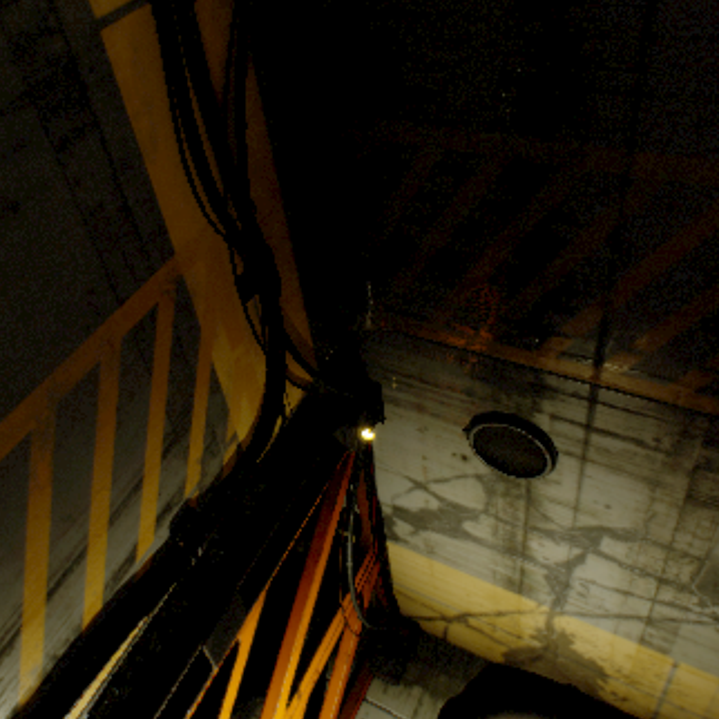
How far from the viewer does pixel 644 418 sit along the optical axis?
19.1 feet

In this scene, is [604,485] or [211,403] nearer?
[211,403]

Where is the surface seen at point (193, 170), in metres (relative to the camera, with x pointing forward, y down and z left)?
(3.98, -1.10, 0.97)

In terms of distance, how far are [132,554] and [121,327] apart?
5.02 feet

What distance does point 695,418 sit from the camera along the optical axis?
558 cm

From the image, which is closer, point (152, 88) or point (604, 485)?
point (152, 88)

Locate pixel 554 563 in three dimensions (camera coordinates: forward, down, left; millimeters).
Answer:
(7903, 2081, -2023)

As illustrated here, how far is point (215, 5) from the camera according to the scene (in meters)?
3.75

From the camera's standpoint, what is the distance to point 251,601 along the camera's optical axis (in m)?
6.19

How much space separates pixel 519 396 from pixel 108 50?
440 centimetres

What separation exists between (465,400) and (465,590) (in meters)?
3.58

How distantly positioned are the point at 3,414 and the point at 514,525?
18.7ft

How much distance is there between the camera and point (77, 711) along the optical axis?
4.43 metres

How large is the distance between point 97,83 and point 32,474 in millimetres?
1932

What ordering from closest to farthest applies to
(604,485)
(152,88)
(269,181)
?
(152,88) < (269,181) < (604,485)

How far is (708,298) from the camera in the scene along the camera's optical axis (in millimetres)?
4783

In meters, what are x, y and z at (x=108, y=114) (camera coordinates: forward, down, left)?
(3.30, -1.20, 1.22)

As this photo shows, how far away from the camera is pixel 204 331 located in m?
4.52

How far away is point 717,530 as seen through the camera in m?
6.36

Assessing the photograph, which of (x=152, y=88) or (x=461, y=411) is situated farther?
(x=461, y=411)

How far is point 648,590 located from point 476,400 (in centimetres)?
270

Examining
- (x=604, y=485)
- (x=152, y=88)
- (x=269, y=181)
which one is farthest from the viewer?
(x=604, y=485)

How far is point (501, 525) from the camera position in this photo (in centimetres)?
787
